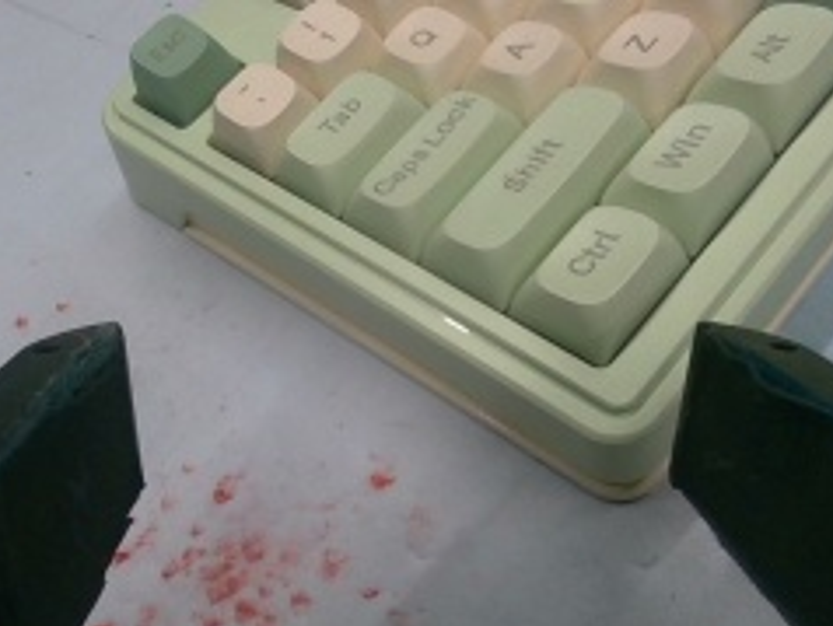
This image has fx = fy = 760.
The estimated width of the Ctrl key is 2.2 cm.
Looking through the camera, the Ctrl key is about 11.2 cm away.
